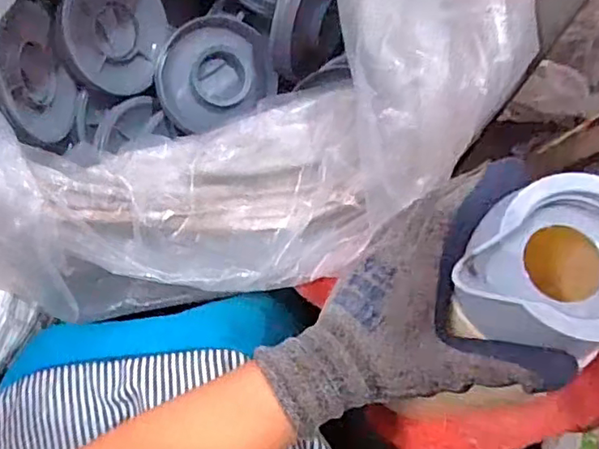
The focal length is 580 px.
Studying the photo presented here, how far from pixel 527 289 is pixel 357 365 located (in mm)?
96

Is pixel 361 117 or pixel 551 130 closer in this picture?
pixel 361 117

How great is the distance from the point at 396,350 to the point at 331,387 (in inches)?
1.63

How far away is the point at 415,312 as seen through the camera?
335mm

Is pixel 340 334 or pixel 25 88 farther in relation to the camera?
pixel 25 88

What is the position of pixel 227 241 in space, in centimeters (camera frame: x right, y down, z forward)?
(-6.5, 1.5, 50.6)

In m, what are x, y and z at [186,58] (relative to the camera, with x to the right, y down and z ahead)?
(-0.132, -0.190, 0.658)

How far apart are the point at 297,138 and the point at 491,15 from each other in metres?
0.178

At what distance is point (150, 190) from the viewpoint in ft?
1.616

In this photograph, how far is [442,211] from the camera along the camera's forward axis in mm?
342

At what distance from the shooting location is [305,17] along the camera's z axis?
64.3cm

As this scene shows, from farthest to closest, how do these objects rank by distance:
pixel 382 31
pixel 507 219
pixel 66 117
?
pixel 66 117
pixel 382 31
pixel 507 219

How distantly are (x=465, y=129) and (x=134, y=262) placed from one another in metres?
0.289

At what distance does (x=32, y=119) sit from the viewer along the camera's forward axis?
542 mm

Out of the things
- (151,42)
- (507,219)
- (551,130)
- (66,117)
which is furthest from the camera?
(551,130)

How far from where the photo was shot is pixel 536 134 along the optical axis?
1051mm

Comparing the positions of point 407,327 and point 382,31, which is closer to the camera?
point 407,327

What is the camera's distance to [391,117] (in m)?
0.472

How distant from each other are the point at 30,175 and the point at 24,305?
0.153m

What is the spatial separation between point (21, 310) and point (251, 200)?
0.788 feet

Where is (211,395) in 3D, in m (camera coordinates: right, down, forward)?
(-0.051, 0.098, 0.326)

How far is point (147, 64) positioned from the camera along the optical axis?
672mm

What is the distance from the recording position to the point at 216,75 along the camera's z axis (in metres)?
0.667
